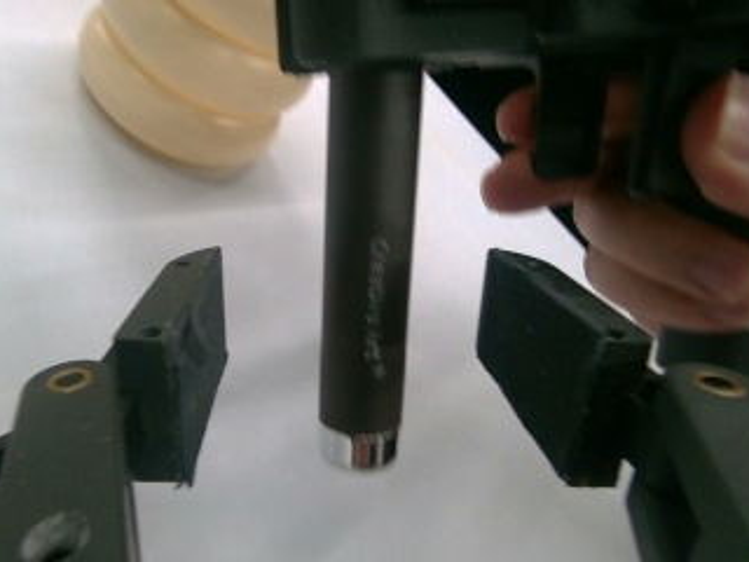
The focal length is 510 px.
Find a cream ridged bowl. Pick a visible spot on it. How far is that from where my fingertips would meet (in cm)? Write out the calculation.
Where the fingertips would meet: at (347, 290), depth ≈ 11.2 cm
Cream ridged bowl: at (181, 80), depth ≈ 20.8 cm
Forward = object depth − fingertip depth = 20.8 − 11.2 = 9.6 cm
Right of the fingertips ≈ -5.9 cm
Down from the fingertips ≈ -8.4 cm
Total distance = √(forward² + right² + down²) = √(9.6² + (-5.9)² + (-8.4)²) = 14.1 cm
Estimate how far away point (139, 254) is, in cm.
19.9
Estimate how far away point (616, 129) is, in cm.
14.5
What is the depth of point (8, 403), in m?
0.14
